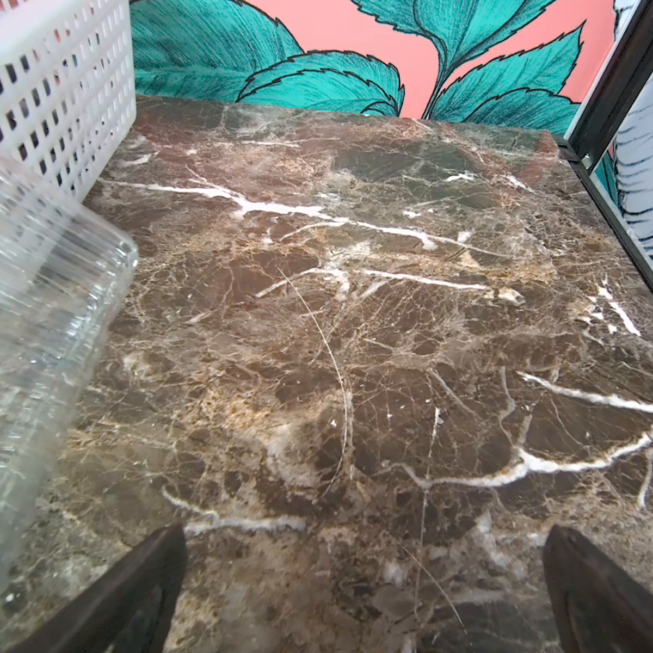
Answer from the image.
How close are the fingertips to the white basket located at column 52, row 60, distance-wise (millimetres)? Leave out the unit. 239
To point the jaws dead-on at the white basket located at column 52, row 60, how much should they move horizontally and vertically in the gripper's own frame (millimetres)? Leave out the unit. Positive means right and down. (-147, -120)
